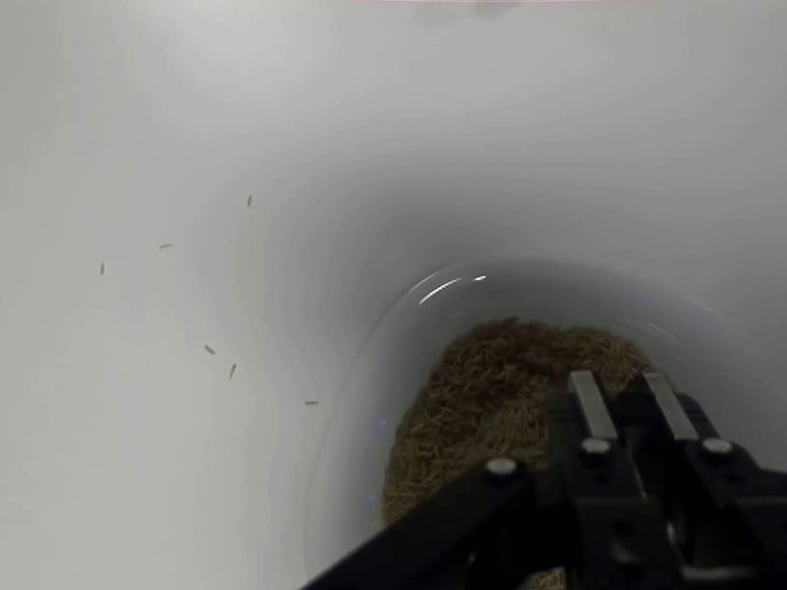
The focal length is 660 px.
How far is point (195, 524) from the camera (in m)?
0.34
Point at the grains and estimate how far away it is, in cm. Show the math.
Location: (474, 423)
Edges: (382, 512), (579, 328)
Size in pixels = sqrt((579 - 382)^2 + (512 - 328)^2) = 270 px
Real size: about 13.2 cm
Depth = focal length * real size / size in pixels = 660 * 13.2 / 270 = 32.3 cm
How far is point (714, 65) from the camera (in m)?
0.39
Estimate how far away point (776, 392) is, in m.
0.33
